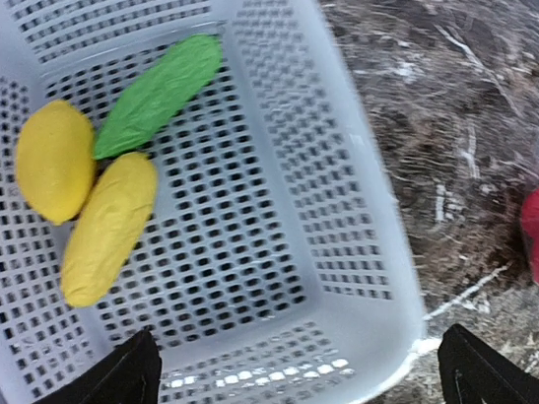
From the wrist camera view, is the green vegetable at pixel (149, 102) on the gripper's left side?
Yes
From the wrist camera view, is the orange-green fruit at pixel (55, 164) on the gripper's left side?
Yes
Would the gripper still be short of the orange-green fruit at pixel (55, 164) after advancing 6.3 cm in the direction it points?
Yes
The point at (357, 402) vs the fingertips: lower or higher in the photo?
Lower
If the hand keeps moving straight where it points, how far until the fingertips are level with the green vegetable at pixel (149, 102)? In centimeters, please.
16.7
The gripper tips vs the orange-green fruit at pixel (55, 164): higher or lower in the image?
Lower
